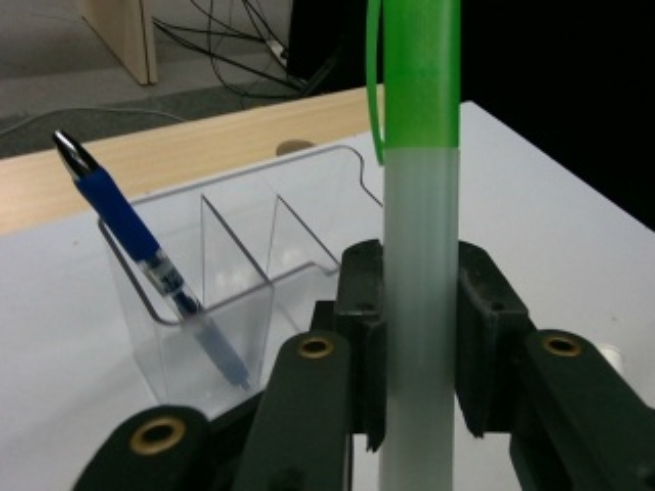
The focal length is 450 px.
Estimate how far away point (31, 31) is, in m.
1.576
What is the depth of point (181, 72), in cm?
164.9
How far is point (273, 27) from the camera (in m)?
2.031
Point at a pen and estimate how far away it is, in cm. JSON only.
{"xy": [95, 185], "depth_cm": 15.6}
